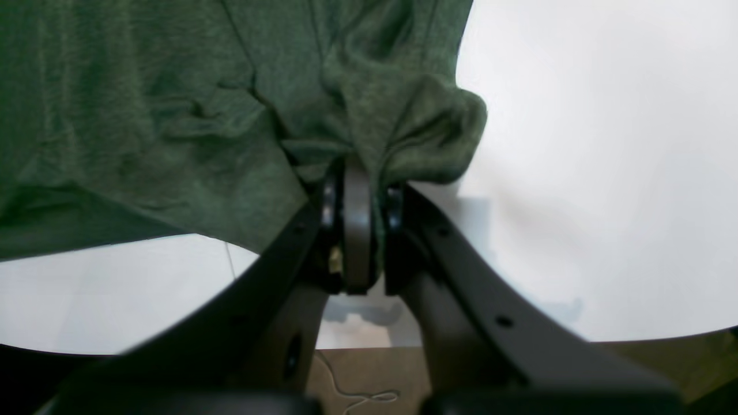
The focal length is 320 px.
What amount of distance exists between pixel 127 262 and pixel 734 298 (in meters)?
0.389

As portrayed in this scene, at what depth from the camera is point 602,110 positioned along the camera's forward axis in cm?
16.4

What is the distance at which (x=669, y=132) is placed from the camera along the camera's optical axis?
163mm

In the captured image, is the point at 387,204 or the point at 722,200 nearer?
the point at 387,204

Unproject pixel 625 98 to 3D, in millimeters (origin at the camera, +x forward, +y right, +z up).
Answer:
(161, 132, 56)

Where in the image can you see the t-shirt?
(173, 116)

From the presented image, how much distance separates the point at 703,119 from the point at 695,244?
0.228ft

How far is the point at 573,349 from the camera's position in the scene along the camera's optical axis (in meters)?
0.052

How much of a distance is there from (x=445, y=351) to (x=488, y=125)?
0.445 feet

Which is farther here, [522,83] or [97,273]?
[97,273]

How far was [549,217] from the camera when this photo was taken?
0.596ft

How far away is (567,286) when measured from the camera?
191 millimetres

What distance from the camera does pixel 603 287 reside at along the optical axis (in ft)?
0.620

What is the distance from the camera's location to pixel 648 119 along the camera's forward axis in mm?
163

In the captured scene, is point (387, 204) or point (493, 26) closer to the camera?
point (387, 204)

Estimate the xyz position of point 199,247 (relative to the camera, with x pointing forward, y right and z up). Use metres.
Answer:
(0.211, -0.114, -0.027)

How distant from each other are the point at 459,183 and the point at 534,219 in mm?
49

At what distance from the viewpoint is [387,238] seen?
0.094 metres
